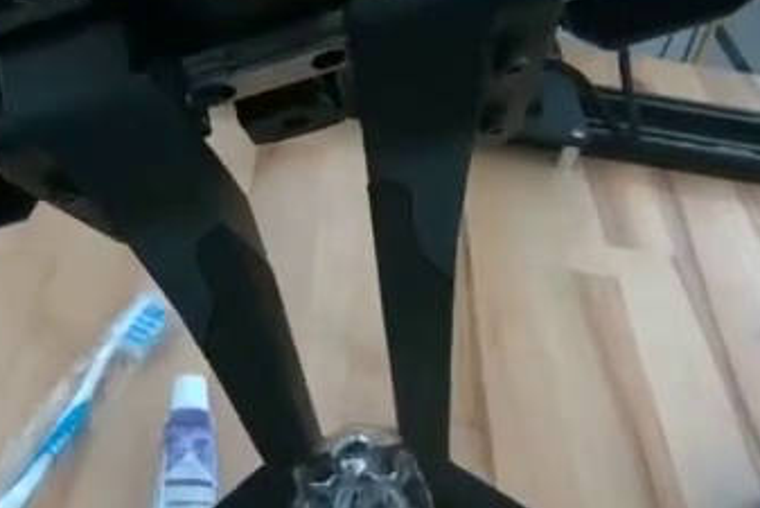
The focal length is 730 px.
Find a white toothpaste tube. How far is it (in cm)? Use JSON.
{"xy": [186, 500], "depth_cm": 29.4}
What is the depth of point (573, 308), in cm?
42.2
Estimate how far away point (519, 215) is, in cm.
47.3
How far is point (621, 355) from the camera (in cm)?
40.2
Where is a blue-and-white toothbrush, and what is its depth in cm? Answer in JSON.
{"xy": [140, 323], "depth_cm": 36.9}
